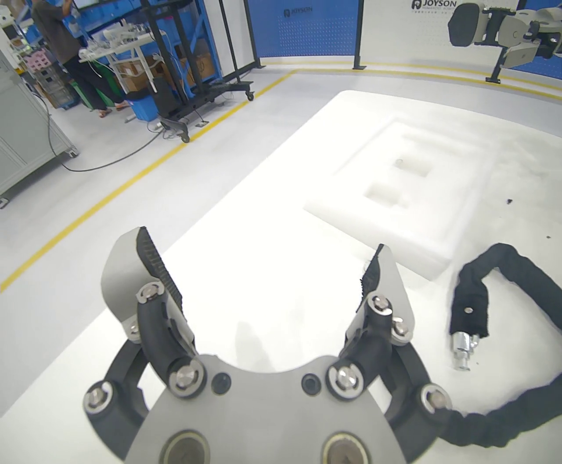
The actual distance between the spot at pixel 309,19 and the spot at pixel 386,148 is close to 3239 millimeters.
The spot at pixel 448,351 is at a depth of 199 millimeters.
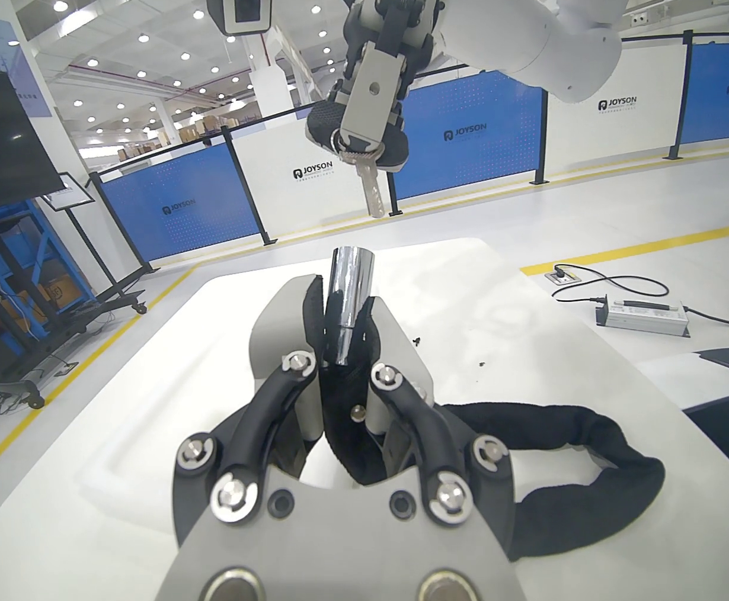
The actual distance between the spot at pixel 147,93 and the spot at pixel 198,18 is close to 1810 millimeters.
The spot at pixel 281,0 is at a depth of 3530 millimeters.
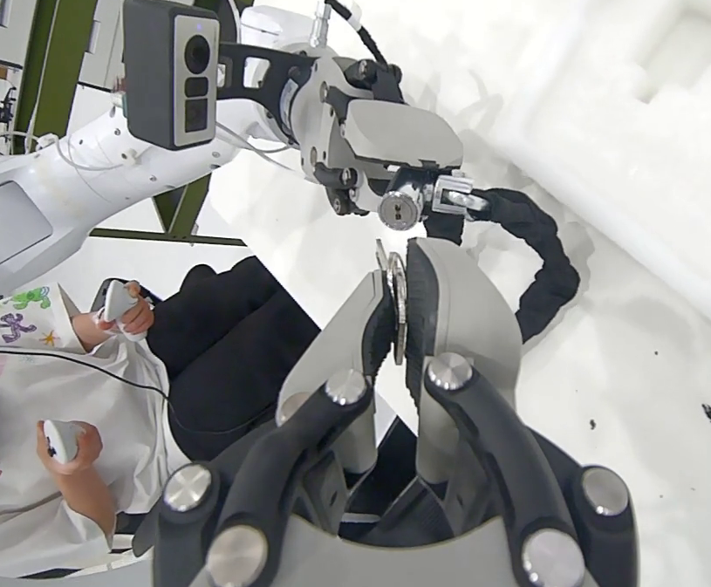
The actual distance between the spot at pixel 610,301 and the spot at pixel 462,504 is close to 237 millimeters.
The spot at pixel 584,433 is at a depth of 282 millimeters.
